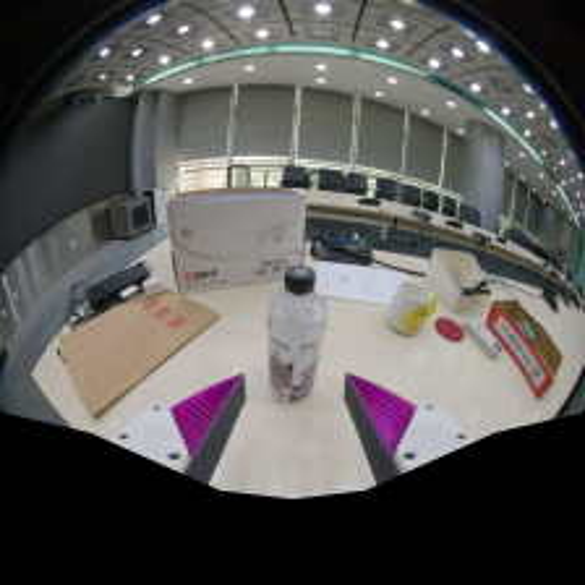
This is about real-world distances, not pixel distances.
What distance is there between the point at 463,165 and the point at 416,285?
712.5 cm

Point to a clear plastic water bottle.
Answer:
(296, 335)

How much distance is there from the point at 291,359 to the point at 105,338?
398 mm

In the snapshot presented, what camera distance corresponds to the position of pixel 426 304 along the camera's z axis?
0.389 meters

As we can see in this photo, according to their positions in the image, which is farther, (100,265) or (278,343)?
(100,265)

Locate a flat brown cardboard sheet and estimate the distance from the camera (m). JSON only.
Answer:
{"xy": [126, 343], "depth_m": 0.341}

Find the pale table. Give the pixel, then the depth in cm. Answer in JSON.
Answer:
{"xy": [288, 445], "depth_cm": 23.7}

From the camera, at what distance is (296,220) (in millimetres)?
508

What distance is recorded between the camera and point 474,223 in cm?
273.3

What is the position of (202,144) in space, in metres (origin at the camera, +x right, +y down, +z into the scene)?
(-2.038, -3.257, 3.995)

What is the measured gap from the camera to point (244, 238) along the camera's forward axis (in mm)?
488

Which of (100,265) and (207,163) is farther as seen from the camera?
(207,163)

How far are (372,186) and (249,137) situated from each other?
10.096ft

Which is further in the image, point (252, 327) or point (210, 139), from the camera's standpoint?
point (210, 139)

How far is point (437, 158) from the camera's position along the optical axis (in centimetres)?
435.9

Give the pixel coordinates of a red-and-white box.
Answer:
(523,343)

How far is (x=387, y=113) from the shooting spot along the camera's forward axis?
3.839 meters

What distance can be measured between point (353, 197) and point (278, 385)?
2296 millimetres

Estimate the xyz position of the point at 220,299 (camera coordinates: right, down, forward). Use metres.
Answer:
(-0.167, 0.018, 0.501)

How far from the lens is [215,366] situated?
0.339 meters

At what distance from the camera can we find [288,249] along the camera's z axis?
541mm
